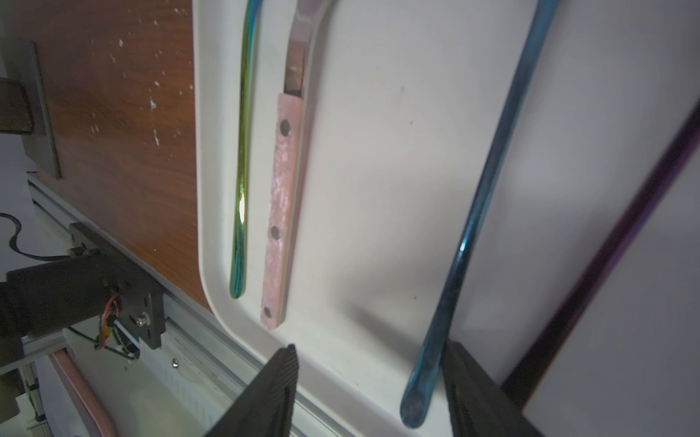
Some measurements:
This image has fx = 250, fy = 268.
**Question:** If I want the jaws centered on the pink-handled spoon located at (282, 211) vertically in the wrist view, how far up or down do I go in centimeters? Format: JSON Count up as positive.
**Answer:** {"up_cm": 4.1}

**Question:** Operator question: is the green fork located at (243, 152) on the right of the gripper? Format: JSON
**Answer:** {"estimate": false}

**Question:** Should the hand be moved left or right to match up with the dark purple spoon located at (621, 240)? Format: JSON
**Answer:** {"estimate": "right"}

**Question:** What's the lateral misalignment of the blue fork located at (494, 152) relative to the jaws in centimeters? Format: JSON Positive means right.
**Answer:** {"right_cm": 4.1}

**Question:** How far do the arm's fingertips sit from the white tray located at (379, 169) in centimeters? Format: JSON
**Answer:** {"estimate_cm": 6.9}

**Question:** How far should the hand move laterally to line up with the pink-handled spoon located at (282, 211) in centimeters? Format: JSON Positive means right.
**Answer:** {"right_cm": -3.4}

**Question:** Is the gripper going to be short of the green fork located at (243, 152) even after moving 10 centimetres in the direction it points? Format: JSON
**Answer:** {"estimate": false}

